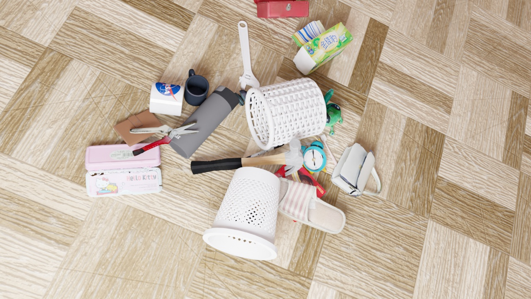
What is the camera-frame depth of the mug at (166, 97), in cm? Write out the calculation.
Opposite edges: (149, 96), (182, 101)
True size across the line of sight ≈ 9.9 cm
Size in pixels = sqrt((182 - 149)^2 + (101 - 96)^2) = 33 px
Focal length ≈ 380 px
Depth = focal length * true size / size in pixels = 380 * 9.9 / 33 = 114.0 cm
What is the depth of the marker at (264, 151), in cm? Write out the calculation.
Opposite edges: (249, 157), (283, 144)
True size across the line of sight ≈ 11.6 cm
Size in pixels = sqrt((283 - 249)^2 + (157 - 144)^2) = 36 px
Depth = focal length * true size / size in pixels = 380 * 11.6 / 36 = 122.4 cm
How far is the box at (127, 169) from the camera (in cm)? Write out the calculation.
Opposite edges: (85, 175), (161, 175)
True size across the line of sight ≈ 21.3 cm
Size in pixels = 161 - 85 = 76 px
Depth = focal length * true size / size in pixels = 380 * 21.3 / 76 = 106.5 cm
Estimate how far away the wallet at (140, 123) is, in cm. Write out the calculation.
Opposite edges: (121, 137), (156, 117)
True size across the line of sight ≈ 11.8 cm
Size in pixels = sqrt((156 - 121)^2 + (137 - 117)^2) = 40 px
Depth = focal length * true size / size in pixels = 380 * 11.8 / 40 = 112.1 cm
